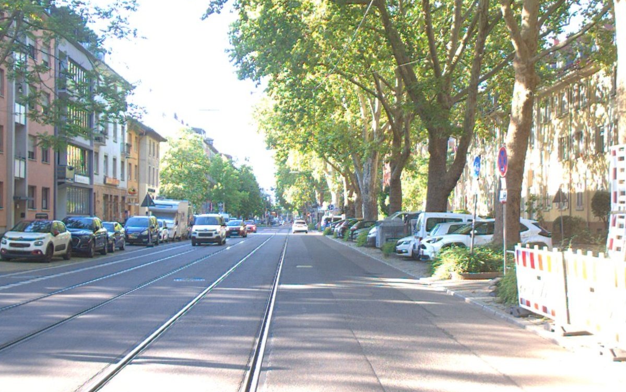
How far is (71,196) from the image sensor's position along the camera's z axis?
59948 millimetres

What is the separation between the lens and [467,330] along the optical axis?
39.8 ft

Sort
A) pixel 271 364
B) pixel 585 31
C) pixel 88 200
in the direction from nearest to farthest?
1. pixel 271 364
2. pixel 585 31
3. pixel 88 200

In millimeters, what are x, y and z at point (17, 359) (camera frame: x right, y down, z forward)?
(-3224, 1698, 9204)

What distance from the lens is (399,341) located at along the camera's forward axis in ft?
35.7

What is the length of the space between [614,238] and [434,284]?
22.7 feet

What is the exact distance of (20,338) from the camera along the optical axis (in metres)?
11.0

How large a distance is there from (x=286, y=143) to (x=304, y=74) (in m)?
32.6

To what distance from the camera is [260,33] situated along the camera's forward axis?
31.7m

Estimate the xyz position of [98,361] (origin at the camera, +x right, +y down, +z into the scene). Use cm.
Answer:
(-228, 168, 897)

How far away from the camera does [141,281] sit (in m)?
20.4

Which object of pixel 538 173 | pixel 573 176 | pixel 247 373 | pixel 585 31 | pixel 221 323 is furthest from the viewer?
pixel 538 173

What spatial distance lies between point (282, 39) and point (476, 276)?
46.0 ft

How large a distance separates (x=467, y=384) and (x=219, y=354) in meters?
3.04

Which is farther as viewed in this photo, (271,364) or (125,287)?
(125,287)

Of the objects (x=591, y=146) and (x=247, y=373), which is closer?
(x=247, y=373)

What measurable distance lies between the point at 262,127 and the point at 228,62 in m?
30.4

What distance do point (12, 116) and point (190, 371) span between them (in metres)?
41.2

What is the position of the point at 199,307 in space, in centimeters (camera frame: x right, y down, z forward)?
(-200, 186, 1485)

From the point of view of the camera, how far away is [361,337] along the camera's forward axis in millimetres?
10945

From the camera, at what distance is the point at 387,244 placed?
120ft

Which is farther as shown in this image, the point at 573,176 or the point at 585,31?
the point at 573,176

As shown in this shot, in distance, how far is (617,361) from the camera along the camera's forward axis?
31.1ft
